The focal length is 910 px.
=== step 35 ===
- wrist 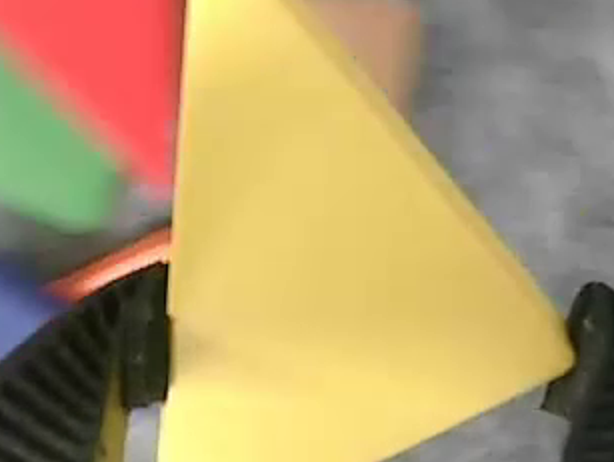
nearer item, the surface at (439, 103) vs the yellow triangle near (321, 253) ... the yellow triangle near (321, 253)
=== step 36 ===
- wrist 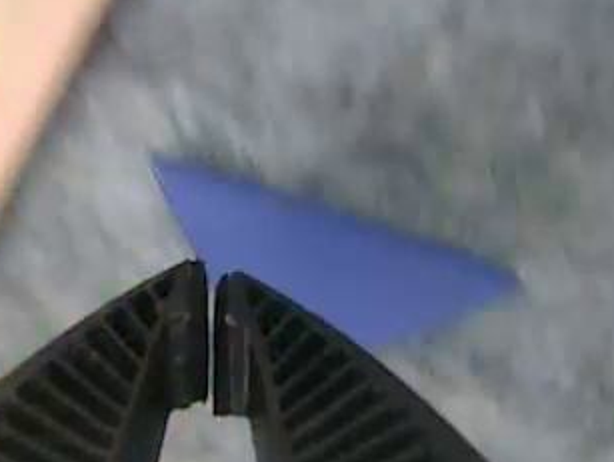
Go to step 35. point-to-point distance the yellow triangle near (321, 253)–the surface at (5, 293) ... 10 cm
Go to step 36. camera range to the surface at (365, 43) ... 15 cm
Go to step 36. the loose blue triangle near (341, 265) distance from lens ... 16 cm
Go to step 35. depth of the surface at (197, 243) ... 11 cm
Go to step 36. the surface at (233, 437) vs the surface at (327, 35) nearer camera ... the surface at (327, 35)
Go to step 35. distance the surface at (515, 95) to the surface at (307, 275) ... 8 cm
